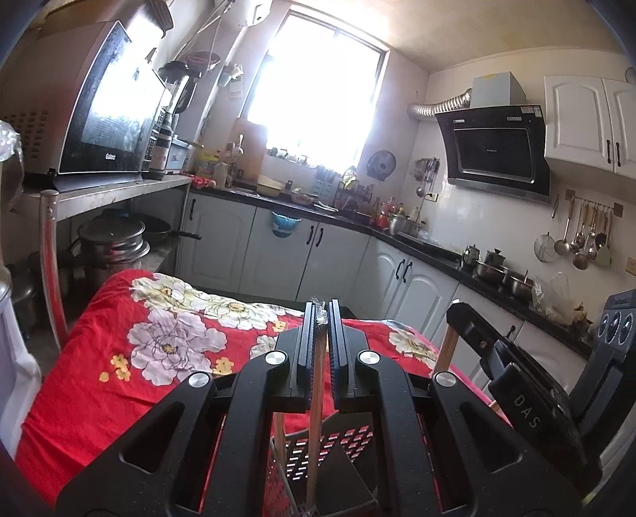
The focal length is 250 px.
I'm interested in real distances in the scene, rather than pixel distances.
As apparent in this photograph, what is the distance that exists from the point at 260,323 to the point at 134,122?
53.8 centimetres

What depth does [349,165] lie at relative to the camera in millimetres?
2120

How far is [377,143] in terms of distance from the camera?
2.08 metres

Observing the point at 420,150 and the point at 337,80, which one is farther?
the point at 420,150

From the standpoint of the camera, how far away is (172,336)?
0.33m

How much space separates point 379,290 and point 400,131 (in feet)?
5.28

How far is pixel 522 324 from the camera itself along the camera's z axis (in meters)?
0.66

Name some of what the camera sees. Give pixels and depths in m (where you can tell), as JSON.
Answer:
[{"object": "black perforated utensil holder", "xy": [338, 446], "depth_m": 0.158}, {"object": "thin wooden chopstick", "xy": [314, 430]}, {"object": "red flowered cloth", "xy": [119, 378]}, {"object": "metal shelf", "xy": [119, 191], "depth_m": 0.376}]

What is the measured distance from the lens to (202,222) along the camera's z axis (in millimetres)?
1322

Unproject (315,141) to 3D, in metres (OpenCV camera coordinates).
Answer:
(-0.013, -0.977, 1.990)

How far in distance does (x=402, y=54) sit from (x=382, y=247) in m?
2.19

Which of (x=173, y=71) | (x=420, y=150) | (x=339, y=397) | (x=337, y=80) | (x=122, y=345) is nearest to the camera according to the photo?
(x=339, y=397)

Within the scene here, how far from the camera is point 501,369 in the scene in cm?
8.8

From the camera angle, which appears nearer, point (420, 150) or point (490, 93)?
point (490, 93)

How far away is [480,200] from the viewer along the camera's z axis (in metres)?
1.45

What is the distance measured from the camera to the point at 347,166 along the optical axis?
2115mm

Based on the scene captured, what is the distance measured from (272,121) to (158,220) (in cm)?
128.1

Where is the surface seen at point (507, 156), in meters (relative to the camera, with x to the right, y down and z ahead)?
(1.172, -0.596, 1.084)
